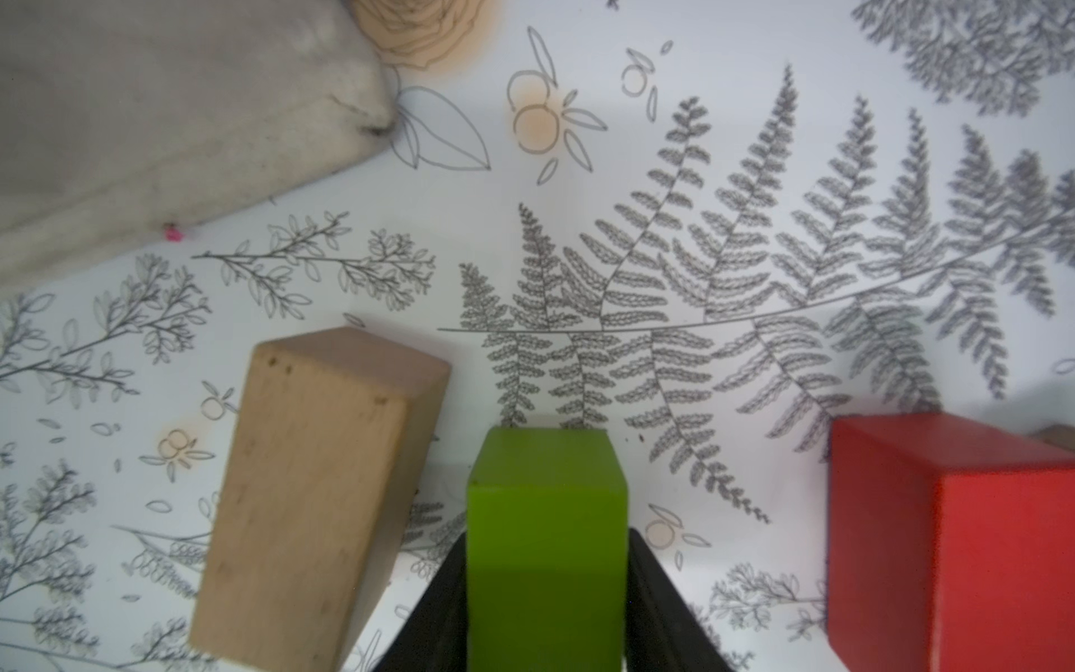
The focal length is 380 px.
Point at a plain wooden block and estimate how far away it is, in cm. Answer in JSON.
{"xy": [345, 393], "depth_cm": 6.7}
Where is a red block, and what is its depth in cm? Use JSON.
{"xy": [953, 495], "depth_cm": 6.9}
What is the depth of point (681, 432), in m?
0.096
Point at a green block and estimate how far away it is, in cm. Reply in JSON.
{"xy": [546, 488], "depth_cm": 6.9}
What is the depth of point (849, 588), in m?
0.091
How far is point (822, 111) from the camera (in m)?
0.088
